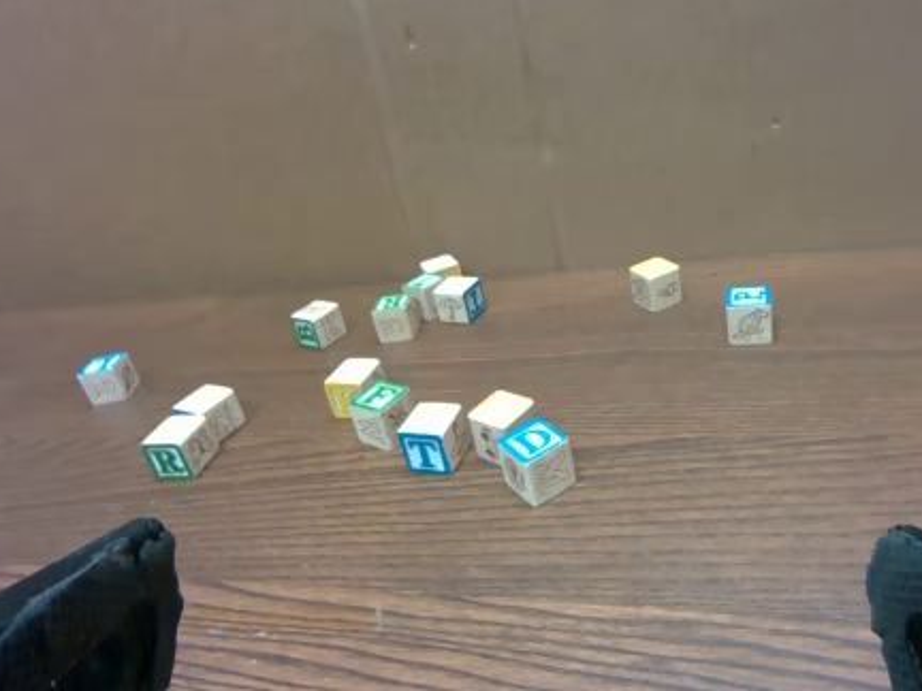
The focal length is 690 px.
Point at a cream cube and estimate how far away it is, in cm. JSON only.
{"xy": [506, 406], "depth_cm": 40.8}
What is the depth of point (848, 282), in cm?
53.6
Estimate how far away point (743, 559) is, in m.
0.32
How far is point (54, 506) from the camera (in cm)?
45.2
